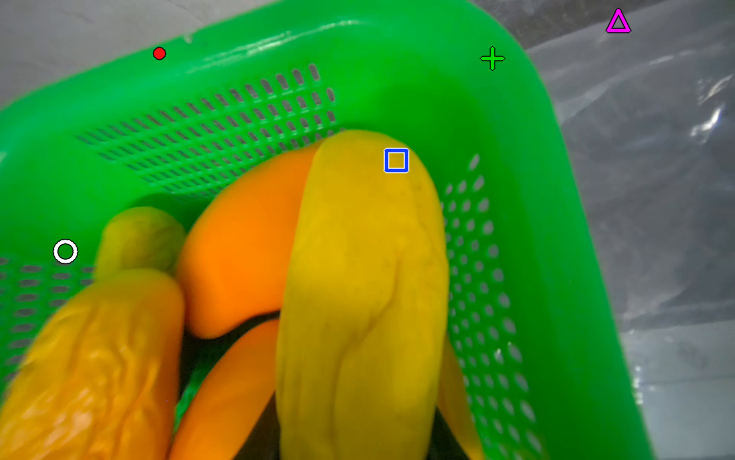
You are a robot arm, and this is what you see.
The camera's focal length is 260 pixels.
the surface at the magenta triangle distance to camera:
160 millimetres
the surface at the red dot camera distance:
100 millimetres
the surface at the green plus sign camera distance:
73 millimetres
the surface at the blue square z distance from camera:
83 millimetres
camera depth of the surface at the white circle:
150 millimetres
